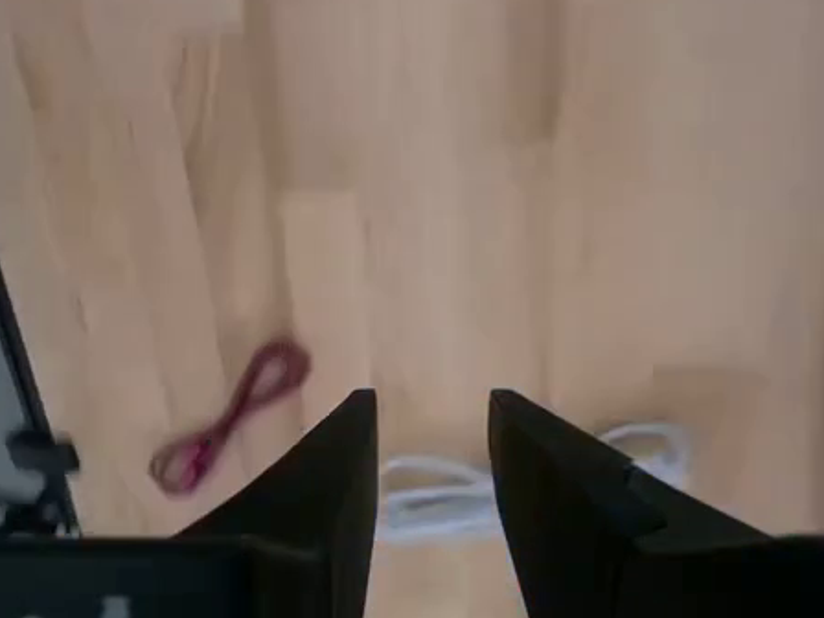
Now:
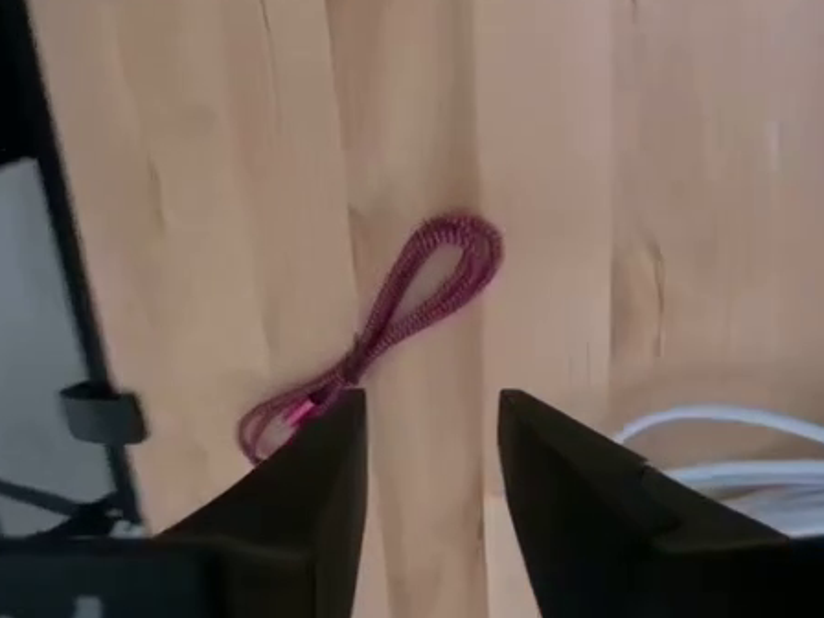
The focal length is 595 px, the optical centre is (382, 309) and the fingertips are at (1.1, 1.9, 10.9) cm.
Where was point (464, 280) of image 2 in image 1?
[290, 379]
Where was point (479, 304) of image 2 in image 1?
[299, 394]
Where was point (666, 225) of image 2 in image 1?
[400, 355]
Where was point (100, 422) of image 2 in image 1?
[42, 460]
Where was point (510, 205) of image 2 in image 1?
[313, 338]
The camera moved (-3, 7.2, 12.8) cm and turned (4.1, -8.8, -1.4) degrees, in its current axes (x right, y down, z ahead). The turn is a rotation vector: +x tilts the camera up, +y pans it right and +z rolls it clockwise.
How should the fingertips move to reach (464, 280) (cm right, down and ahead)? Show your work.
Match in image 1: (290, 379)
Lens distortion: small
Without the rotation = (290, 379) rotated by (-4.1, 8.8, 1.4) degrees = (379, 420)
Parallax in y = 420 - 280 = 140 px
Pixels from centre = 420 - 309 = 111 px
Depth = (focal length * move down - pixels from centre * move ahead) / parallax = (595 * 7.2 - 111 * 12.8) / 140 = (4284 - 1420.8) / 140 = 2863.2 / 140 = 20.5 cm
Right of the camera = (x - centre x) * depth / focal length = (464 - 382) * 20.5 / 595 = 2.8 cm
Down from the camera = (y - centre y) * depth / focal length = (280 - 309) * 20.5 / 595 = -1.0 cm
From the fingertips = (right, down, depth) - fingertips = (2.8, -1.0, 20.5) - (1.1, 1.9, 10.9) = (1.7, -2.9, 9.6) cm
Between the fingers? no
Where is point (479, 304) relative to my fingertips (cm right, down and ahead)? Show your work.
Match in image 1: (299, 394)
Lens distortion: small
Without the rotation = (299, 394) rotated by (-4.1, 8.8, 1.4) degrees = (388, 436)
Parallax in y = 436 - 304 = 132 px
Pixels from centre = 436 - 309 = 127 px
Depth = (focal length * move down - pixels from centre * move ahead) / parallax = (595 * 7.2 - 127 * 12.8) / 132 = (4284 - 1625.6) / 132 = 2658.4 / 132 = 20.1 cm
Right of the camera = (x - centre x) * depth / focal length = (479 - 382) * 20.1 / 595 = 3.3 cm
Down from the camera = (y - centre y) * depth / focal length = (304 - 309) * 20.1 / 595 = -0.2 cm
From the fingertips = (right, down, depth) - fingertips = (3.3, -0.2, 20.1) - (1.1, 1.9, 10.9) = (2.2, -2.1, 9.2) cm
Between the fingers? no
